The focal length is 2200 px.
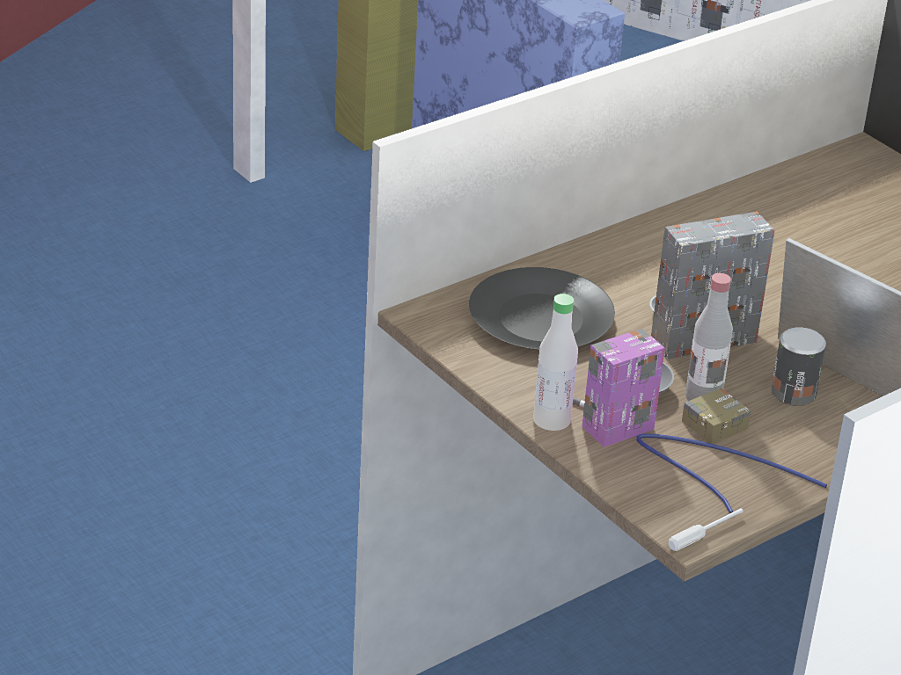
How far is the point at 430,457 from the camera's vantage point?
13.140 feet

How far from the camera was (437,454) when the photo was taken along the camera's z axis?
4014 mm

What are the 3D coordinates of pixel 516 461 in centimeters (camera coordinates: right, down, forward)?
(12.6, 23.6, 417.1)

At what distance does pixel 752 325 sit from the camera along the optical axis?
12.079ft

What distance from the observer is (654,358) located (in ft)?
11.154

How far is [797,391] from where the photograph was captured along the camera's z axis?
139.52 inches

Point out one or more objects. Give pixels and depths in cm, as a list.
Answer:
- screwdriver [696,533]: 326.0 cm
- box [694,272]: 356.5 cm

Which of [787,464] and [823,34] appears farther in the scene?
[823,34]

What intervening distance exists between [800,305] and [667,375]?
0.843 feet

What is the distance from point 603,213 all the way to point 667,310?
39.6cm

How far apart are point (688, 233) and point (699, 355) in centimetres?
20.6

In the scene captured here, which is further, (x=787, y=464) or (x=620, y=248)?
(x=620, y=248)

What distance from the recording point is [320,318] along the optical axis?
5301 millimetres

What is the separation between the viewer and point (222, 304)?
5327mm

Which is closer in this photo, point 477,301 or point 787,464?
point 787,464

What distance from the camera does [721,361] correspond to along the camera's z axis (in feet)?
11.487

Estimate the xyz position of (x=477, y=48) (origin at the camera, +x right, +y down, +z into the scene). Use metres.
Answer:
(0.065, -0.696, 5.288)

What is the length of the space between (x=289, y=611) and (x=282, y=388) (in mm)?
760
